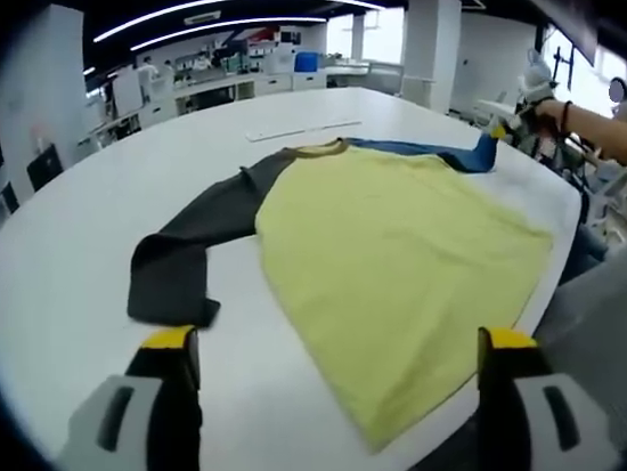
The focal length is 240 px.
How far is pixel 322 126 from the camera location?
568 mm

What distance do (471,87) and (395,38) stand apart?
200.0 cm

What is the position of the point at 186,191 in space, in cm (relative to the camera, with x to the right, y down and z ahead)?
(-21.3, -7.3, 36.1)

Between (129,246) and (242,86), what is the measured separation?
2.648 meters

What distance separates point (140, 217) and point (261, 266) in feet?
0.799

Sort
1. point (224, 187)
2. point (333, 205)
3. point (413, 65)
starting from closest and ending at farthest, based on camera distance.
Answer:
point (333, 205) → point (224, 187) → point (413, 65)

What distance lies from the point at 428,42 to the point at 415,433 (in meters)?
4.564

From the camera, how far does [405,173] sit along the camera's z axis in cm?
36.6

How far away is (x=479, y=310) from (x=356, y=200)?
0.664 feet

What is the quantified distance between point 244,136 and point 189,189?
24.4 cm

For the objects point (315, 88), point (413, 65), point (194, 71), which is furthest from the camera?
point (194, 71)

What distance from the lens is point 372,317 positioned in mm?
190

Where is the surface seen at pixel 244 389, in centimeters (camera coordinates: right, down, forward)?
(-5.4, 11.4, 15.0)

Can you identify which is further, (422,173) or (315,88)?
(315,88)

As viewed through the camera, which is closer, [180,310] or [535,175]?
[180,310]

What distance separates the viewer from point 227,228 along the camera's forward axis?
0.902 feet

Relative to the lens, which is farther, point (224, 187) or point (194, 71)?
point (194, 71)

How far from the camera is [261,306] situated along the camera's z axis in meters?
0.206

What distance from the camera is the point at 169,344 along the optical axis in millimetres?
83

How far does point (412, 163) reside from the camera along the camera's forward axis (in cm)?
38.6

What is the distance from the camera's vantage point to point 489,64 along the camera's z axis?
2.665m

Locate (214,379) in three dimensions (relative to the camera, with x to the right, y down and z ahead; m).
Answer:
(-0.079, 0.111, 0.154)

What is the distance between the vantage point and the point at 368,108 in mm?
735
